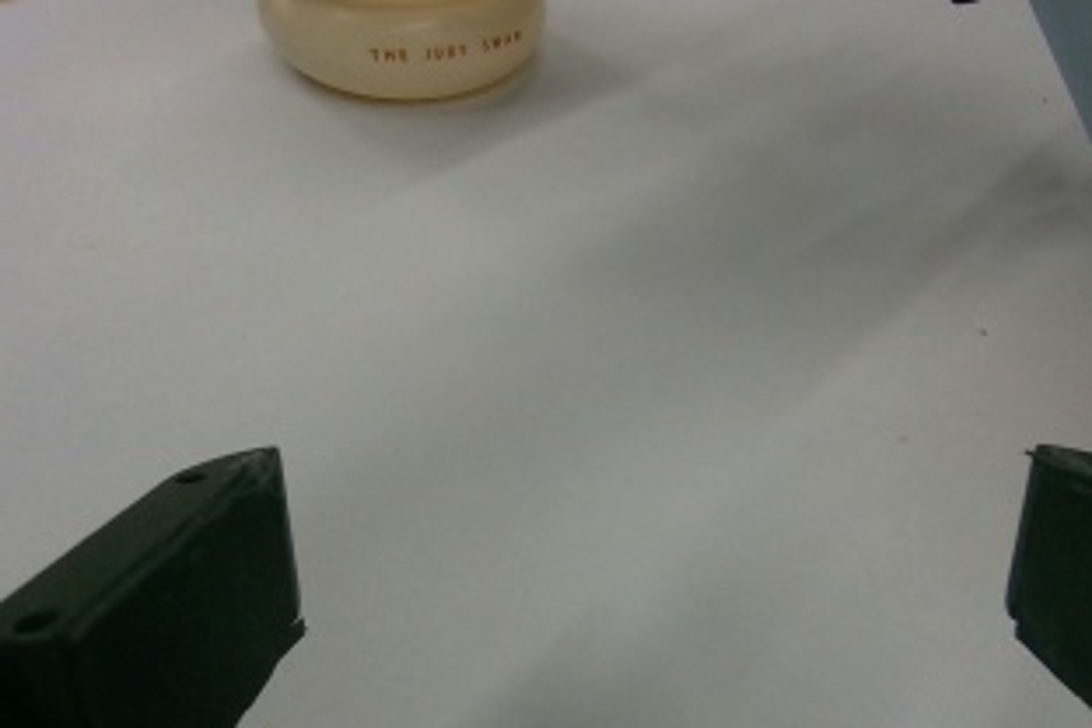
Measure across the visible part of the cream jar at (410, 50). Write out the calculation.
Physical span ≈ 8.7 cm
Opposite edges: (281, 50), (533, 50)
Apparent span = 533 − 281 = 252 px
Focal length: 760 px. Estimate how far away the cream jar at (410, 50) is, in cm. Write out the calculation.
Depth = focal length × physical span ÷ apparent span = 760 × 8.7 ÷ 252 = 26.2 cm
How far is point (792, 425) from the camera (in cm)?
18.7
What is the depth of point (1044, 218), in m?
0.256
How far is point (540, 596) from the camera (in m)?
0.153
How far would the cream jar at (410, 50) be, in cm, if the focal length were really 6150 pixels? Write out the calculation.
Depth = focal length × physical span ÷ apparent span = 6150 × 8.7 ÷ 252 = 212.3 cm
